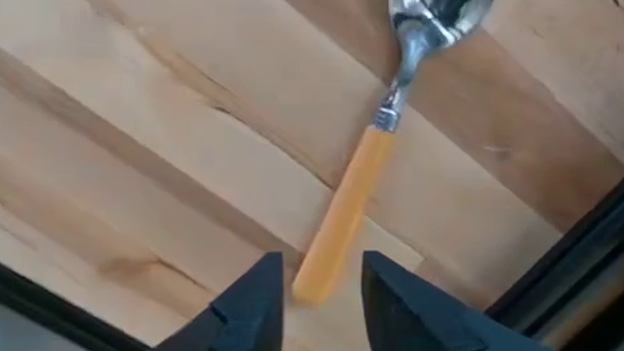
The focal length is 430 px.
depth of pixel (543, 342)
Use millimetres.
224 mm
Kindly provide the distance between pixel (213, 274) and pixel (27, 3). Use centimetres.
14.5 cm
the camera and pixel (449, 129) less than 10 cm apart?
nope
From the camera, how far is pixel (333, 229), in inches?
8.3 in
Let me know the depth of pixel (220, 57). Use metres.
0.186 m
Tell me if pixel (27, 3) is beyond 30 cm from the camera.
nope
